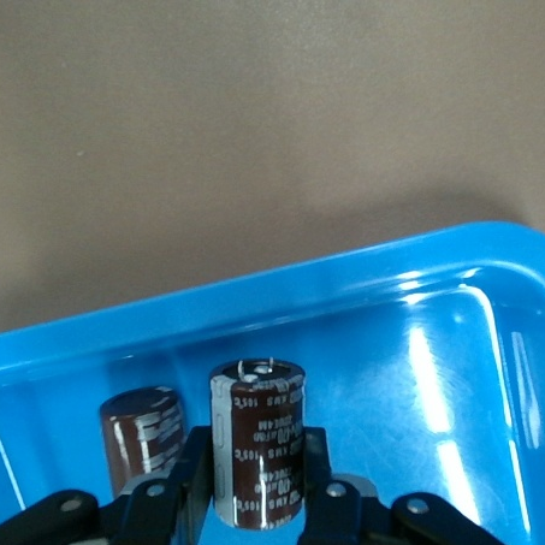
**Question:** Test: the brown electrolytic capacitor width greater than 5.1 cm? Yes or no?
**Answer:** no

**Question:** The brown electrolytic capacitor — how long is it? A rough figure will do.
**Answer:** 5 cm

